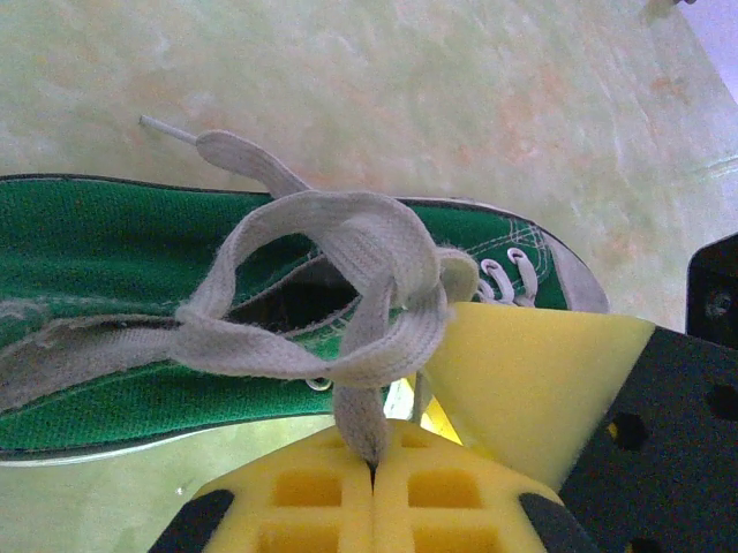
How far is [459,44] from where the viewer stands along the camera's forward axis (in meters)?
0.244

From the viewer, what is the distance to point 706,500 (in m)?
0.066

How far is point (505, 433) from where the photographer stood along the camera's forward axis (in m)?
0.075

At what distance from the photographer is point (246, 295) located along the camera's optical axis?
11.1 centimetres

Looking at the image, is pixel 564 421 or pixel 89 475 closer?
pixel 564 421

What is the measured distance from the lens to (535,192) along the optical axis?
0.875 feet

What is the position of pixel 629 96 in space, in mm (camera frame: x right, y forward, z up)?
(221, 382, 153)

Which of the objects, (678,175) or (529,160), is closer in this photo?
(529,160)

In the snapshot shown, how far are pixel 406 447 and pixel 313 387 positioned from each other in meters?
0.050

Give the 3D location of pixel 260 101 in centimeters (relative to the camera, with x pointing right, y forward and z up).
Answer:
(-4.0, 16.4, 6.3)

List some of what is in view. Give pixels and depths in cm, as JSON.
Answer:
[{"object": "shoe", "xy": [115, 254], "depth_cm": 9.9}]

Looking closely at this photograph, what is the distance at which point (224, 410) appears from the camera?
109 millimetres

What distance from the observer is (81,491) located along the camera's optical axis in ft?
0.375

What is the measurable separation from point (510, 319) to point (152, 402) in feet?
0.250

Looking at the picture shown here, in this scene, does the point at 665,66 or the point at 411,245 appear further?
the point at 665,66

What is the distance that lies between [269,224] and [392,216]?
0.082ft

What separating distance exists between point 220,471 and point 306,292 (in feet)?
0.211

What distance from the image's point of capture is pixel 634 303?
0.325m
